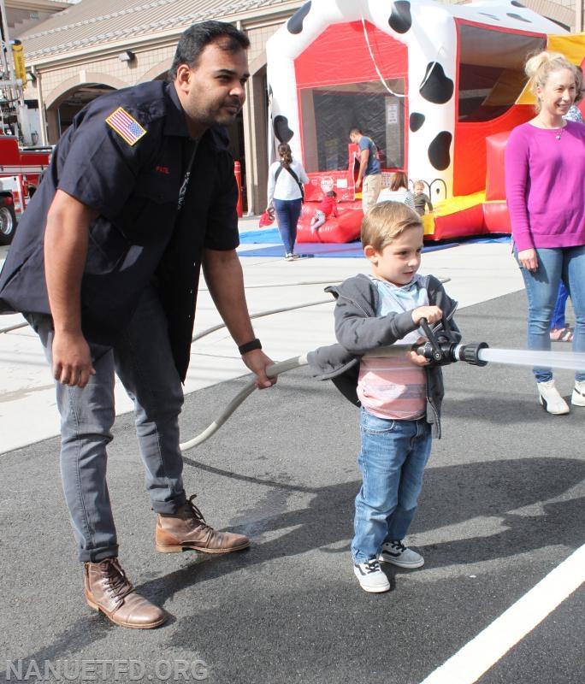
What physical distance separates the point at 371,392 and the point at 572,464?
157 centimetres

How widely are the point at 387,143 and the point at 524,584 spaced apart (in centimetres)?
1345

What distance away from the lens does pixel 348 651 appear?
2312 mm

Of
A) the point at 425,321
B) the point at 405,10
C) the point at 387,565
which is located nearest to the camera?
the point at 425,321

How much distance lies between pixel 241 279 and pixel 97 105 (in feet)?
3.00

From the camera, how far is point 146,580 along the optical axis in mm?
2830

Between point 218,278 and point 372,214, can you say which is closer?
point 372,214

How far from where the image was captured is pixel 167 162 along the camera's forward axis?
98.0 inches

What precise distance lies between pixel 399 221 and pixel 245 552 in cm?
141

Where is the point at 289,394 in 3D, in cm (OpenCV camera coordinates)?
(-2, 34, 500)

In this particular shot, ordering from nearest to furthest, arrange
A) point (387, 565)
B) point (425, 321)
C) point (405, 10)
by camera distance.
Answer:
point (425, 321) < point (387, 565) < point (405, 10)

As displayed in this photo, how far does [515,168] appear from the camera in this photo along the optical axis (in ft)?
14.1

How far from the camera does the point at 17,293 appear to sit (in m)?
2.51

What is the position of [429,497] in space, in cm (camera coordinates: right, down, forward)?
(60, 68, 340)

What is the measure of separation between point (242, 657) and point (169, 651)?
0.23 metres

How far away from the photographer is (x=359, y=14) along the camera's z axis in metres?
13.4

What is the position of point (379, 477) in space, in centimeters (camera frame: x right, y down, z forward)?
(29, 45, 258)

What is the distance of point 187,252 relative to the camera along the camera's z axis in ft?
8.96

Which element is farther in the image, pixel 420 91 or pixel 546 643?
pixel 420 91

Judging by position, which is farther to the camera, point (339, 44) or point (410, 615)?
point (339, 44)

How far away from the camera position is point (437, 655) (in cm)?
228

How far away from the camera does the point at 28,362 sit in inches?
243

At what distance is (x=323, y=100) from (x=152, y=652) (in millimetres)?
13948
